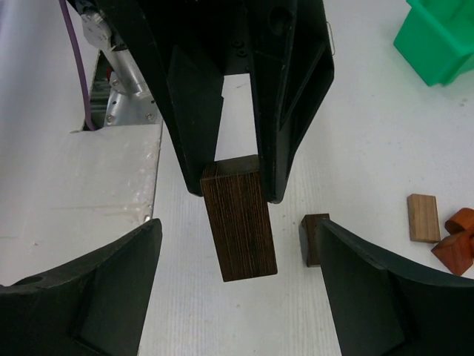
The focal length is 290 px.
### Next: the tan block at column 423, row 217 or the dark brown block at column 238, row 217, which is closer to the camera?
dark brown block

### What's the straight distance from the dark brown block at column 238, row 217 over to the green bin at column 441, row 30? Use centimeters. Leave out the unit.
42.6

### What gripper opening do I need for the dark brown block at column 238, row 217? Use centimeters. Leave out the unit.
3.0

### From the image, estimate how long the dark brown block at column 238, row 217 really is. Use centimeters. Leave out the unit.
6.6

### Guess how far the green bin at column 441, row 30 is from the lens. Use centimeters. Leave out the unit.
38.9

